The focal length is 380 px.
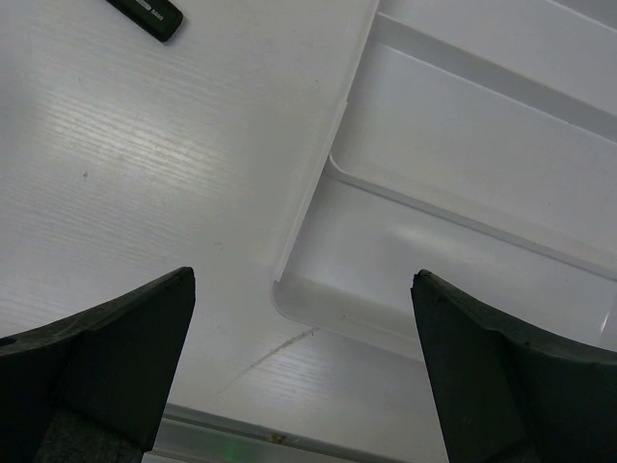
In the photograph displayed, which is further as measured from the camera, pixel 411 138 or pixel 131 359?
pixel 411 138

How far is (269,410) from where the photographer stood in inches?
10.84

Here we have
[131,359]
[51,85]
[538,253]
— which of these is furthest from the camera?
[538,253]

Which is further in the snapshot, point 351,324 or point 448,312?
point 351,324

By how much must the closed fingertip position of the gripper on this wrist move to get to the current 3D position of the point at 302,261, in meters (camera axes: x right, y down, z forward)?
(-0.005, 0.004, 0.120)

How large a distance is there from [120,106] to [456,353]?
0.834ft

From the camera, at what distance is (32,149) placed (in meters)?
0.247

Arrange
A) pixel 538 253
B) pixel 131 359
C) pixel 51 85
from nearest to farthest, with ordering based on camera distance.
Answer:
pixel 131 359, pixel 51 85, pixel 538 253

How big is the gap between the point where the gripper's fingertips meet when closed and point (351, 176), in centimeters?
11.4

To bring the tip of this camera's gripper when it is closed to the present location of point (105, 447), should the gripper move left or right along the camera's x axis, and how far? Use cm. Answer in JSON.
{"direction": "left", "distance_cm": 4.4}

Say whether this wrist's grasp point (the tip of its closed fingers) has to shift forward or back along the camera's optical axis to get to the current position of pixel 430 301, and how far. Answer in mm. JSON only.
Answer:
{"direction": "back", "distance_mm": 24}

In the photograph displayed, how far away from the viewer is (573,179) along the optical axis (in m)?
0.288

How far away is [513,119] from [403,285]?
0.489ft

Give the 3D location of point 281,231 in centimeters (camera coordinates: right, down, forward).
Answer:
(-2.5, 0.2, 26.9)

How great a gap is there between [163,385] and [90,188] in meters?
0.185

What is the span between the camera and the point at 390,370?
283mm

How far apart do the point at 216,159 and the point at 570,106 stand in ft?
0.848

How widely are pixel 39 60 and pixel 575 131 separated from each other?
383 mm

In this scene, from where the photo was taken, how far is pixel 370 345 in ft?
0.920

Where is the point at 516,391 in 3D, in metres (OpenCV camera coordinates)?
(0.038, 0.031, 0.071)

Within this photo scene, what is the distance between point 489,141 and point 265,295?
20.0cm

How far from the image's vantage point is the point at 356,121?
267mm

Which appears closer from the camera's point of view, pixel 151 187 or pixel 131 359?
pixel 131 359

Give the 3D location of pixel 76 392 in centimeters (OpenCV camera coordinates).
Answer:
(-5.0, 3.4, 7.8)

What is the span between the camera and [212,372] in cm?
26.9

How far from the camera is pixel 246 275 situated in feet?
0.878

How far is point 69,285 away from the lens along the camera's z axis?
25.4 cm
